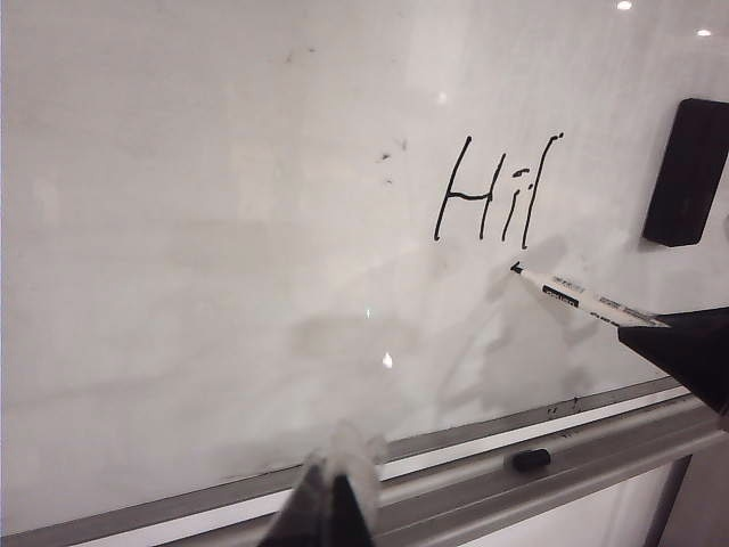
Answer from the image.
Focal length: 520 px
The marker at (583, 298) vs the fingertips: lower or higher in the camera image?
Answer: The marker at (583, 298) is higher in the camera image.
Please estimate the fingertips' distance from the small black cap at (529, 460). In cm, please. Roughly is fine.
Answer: 43 cm in a straight line.
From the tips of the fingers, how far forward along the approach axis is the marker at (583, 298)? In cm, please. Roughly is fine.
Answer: 26 cm forward.
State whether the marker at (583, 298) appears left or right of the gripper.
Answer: Pretty sure it's right.
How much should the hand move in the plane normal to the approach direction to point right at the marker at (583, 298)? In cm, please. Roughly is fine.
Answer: The sideways and vertical offset from the gripper's axis to the marker at (583, 298) is 16 cm right and 12 cm down.
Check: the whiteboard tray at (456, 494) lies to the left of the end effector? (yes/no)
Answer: No
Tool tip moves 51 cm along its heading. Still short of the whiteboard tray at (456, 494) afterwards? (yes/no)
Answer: No
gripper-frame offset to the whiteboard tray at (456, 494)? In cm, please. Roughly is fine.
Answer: You'd move 8 cm right, 29 cm down and 23 cm forward.
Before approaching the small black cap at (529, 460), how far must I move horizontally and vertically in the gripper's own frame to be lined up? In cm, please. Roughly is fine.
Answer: In gripper coordinates, pointing the fingers straight at the small black cap at (529, 460) calls for a shift of 15 cm right and 30 cm down.
